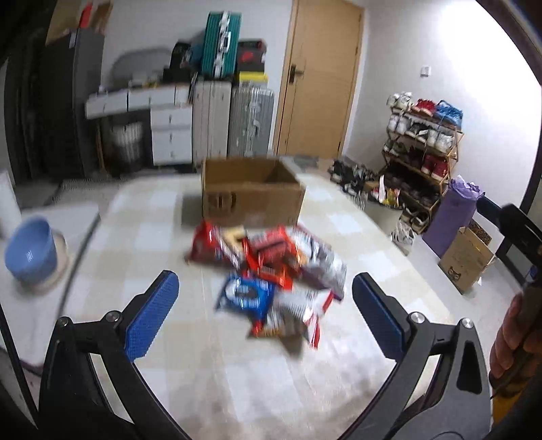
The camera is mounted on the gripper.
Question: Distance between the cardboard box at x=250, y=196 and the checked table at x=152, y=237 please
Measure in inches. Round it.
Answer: 10

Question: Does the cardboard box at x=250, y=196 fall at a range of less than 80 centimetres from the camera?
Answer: yes

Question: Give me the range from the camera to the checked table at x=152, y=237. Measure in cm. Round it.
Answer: 43

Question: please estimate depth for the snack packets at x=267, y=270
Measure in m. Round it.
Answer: 0.36

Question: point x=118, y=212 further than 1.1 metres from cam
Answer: no

